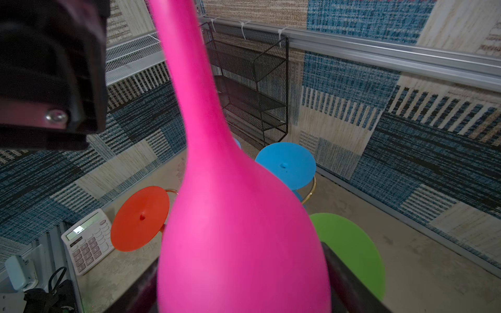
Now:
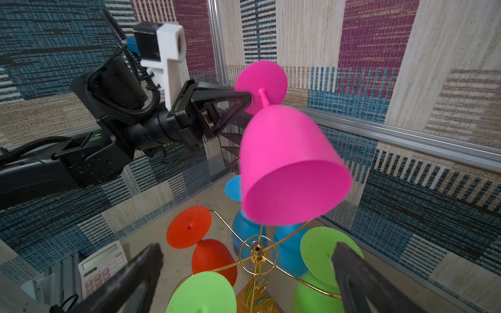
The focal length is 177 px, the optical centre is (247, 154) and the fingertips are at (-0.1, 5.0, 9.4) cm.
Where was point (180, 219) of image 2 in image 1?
[131, 206]
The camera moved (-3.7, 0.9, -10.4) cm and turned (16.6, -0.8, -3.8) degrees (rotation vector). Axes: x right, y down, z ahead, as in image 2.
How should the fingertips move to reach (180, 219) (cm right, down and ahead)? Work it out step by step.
In image 1: (131, 206)
Lens distortion: small
Without the rotation = (131, 206) rotated by (-16.6, 0.8, 3.8) degrees = (114, 259)
Disparity in x = 114 - 180 = -66 px
Pixels from centre = 114 - 247 = -133 px
Depth = (focal length * move right - pixels from centre * move ahead) / disparity = (177 * (-3.7) - (-133) * (-10.4)) / (-66) = (-654.9 - 1383.2) / (-66) = -2038.1 / (-66) = 30.9 cm
Right of the camera ≈ -11.7 cm
Down from the camera ≈ 10.6 cm
From the fingertips = (right, down, depth) - fingertips = (-11.7, 10.6, 30.9) - (-0.1, 5.0, 9.4) = (-11.6, 5.6, 21.5) cm
Is that point where the fingertips would close? no
